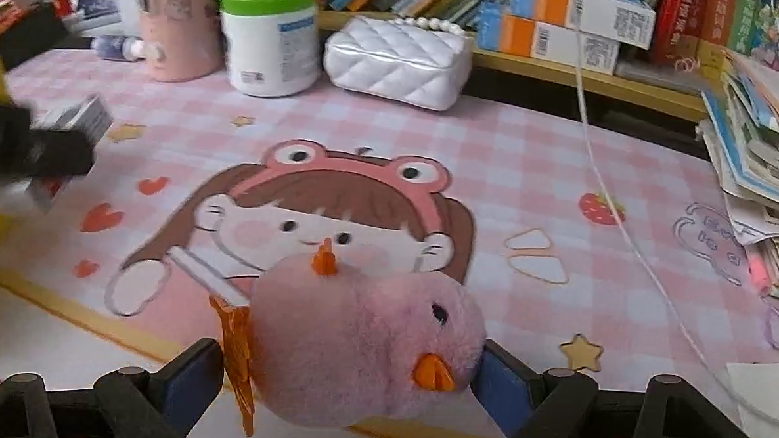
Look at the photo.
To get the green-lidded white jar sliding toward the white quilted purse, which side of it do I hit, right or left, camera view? left
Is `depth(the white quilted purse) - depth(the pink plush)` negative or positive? positive
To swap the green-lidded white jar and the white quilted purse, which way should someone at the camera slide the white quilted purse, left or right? left
